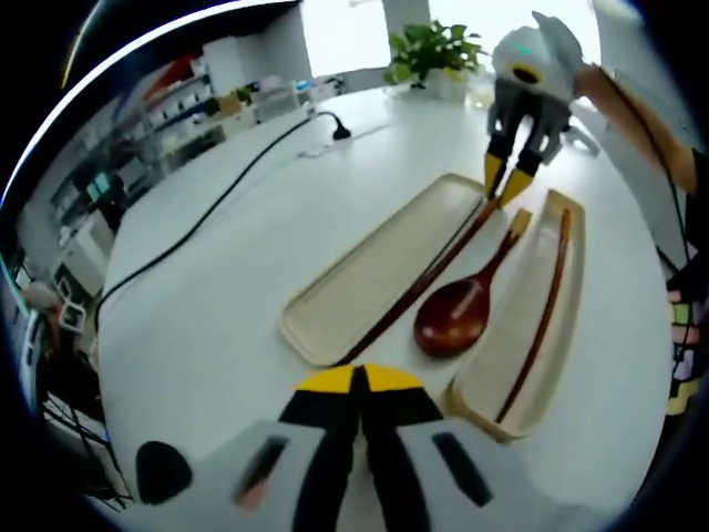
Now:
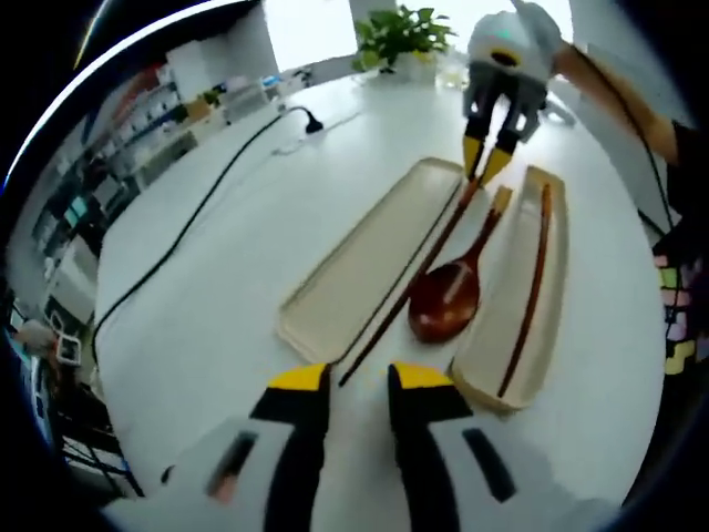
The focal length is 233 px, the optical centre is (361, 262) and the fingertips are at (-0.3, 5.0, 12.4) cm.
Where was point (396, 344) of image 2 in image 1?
[398, 355]
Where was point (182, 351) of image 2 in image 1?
[181, 338]
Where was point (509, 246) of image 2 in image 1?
[523, 269]
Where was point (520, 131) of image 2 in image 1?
[541, 152]
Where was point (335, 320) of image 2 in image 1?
[337, 324]
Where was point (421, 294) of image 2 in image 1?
[429, 307]
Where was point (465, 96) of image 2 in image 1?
[490, 114]
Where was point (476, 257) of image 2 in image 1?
[490, 277]
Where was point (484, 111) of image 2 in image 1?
[508, 130]
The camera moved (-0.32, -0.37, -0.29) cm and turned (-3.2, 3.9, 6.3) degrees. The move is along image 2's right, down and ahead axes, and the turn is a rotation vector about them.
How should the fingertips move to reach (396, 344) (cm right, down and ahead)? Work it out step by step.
Match in image 1: (398, 355)
Lens distortion: small
Corrected for the turn = (398, 355) rotated by (3.2, -3.9, -6.3) degrees = (390, 336)
Parallax in y = 336 - 344 = -8 px, too small to triangulate
Depth ≈ 13.0 cm
Right of the camera ≈ 2.0 cm
Down from the camera ≈ 4.9 cm
Offset = (right, down, depth) - fingertips = (2.0, 4.9, 13.0) - (-0.3, 5.0, 12.4) = (2.3, -0.1, 0.6) cm
Between the fingers? maybe
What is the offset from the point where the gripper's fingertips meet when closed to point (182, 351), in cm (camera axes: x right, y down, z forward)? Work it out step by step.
Match in image 1: (181, 338)
Lens distortion: too large to triangulate
Depth ≈ 14.1 cm
Right of the camera ≈ -15.1 cm
Down from the camera ≈ 7.5 cm
Offset = (right, down, depth) - fingertips = (-15.1, 7.5, 14.1) - (-0.3, 5.0, 12.4) = (-14.8, 2.5, 1.7) cm
Between the fingers? no
